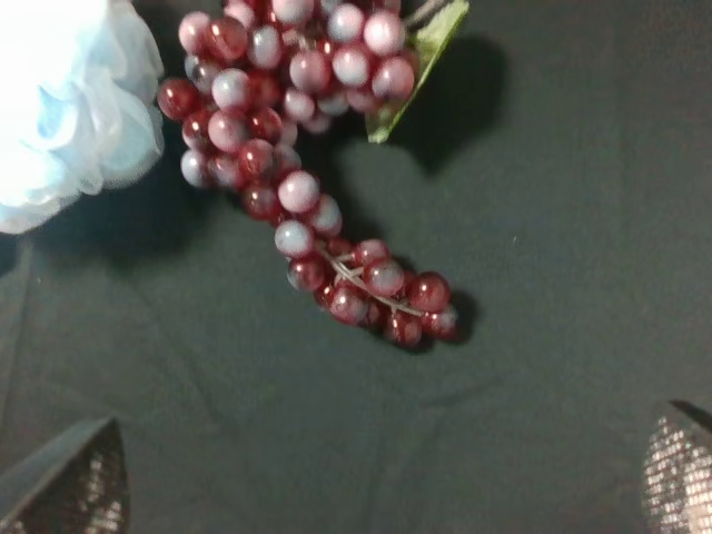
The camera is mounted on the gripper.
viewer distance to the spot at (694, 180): 13.5 inches
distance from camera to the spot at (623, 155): 13.7 inches
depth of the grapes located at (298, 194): 12.4 inches
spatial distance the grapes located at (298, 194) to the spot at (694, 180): 7.8 inches
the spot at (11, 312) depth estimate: 14.9 inches
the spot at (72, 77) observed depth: 12.0 inches
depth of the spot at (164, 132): 15.0 inches
